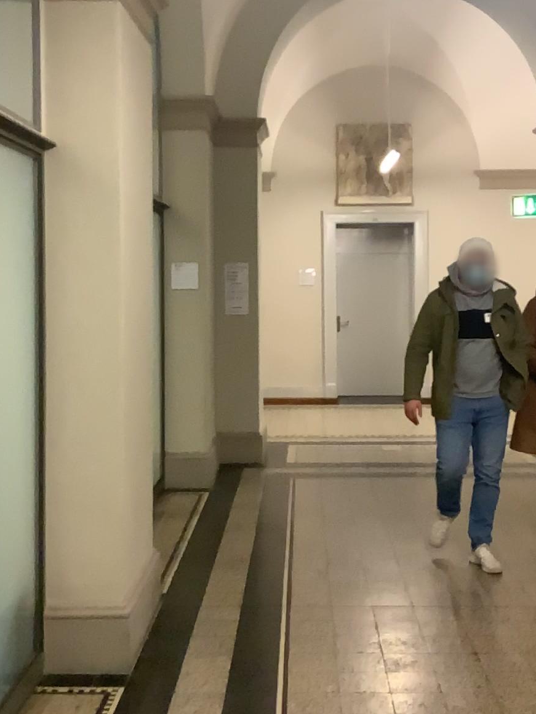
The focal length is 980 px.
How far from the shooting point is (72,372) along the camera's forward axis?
13.6 ft

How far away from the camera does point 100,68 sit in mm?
4020

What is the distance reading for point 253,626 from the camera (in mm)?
4597

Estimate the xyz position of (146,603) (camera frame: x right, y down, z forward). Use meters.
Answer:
(-0.55, 1.11, 4.58)

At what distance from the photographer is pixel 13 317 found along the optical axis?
394 centimetres

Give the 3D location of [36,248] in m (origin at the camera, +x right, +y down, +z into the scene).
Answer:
(-0.98, -0.46, 4.15)

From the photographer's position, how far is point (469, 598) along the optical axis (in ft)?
16.1

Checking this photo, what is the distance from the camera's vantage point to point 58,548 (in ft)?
13.8

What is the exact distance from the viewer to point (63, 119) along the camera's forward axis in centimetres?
408

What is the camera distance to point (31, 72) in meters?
3.98

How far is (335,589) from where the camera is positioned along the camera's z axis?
5.10 m
